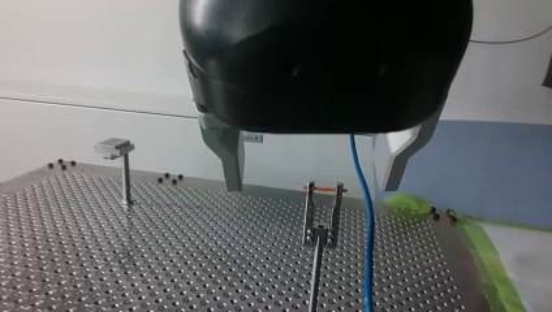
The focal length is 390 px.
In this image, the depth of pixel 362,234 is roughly 0.625 m.
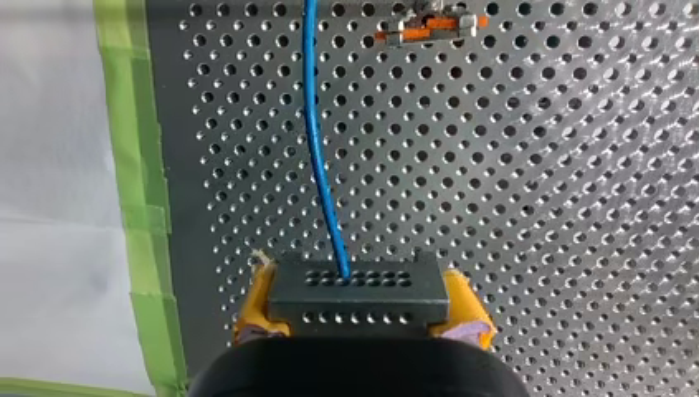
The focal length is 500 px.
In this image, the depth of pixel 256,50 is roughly 0.355 m.
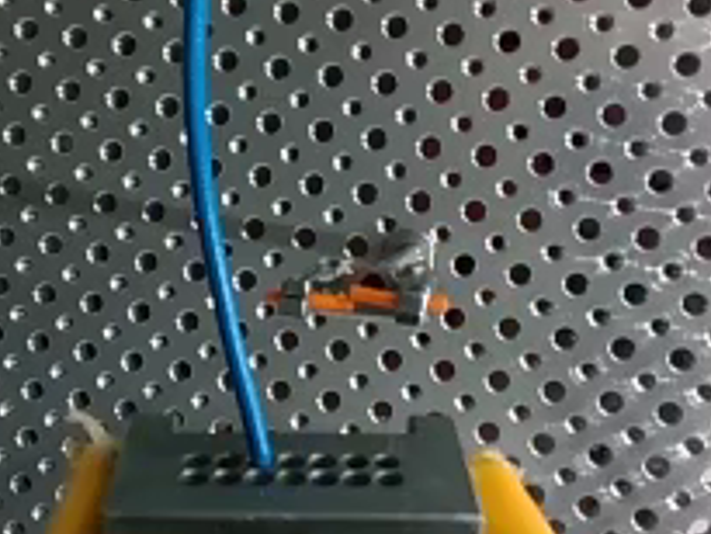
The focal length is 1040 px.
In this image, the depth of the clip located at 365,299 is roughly 0.229 m.
